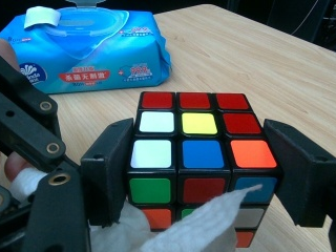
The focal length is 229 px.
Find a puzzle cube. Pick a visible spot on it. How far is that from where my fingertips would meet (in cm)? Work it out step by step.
Where the fingertips would meet: at (193, 139), depth ≈ 11.2 cm
Puzzle cube: at (196, 152), depth ≈ 8.4 cm
Ahead = object depth - fingertip depth = 8.4 - 11.2 = -2.8 cm
Right of the fingertips ≈ -0.1 cm
Down from the fingertips ≈ 0.3 cm
Straight-line distance = sqrt(ahead^2 + right^2 + down^2) = sqrt((-2.8)^2 + (-0.1)^2 + 0.3^2) = 2.8 cm
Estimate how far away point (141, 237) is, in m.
0.079
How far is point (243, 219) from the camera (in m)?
0.092
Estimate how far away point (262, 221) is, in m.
0.179
